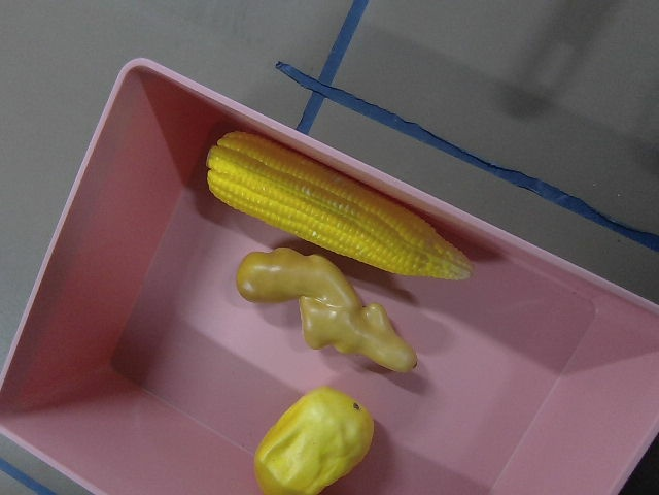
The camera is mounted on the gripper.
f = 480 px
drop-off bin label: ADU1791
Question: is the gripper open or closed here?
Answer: Can't tell, no gripper fingers are visible in the frame.

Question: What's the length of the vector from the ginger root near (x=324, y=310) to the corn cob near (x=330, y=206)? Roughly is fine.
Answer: ~72 millimetres.

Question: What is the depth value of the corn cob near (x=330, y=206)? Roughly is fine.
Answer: ~300 millimetres.

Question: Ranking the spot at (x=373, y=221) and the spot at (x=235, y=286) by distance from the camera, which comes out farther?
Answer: The spot at (x=235, y=286).

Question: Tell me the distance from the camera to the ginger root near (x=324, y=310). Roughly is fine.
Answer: ~323 millimetres.

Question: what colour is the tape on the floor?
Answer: blue

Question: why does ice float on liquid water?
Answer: Water expands as it freezes, so ice is less dense than the liquid.

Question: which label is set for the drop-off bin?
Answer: ADU1791

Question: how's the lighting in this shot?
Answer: a bit dim, with soft shadows

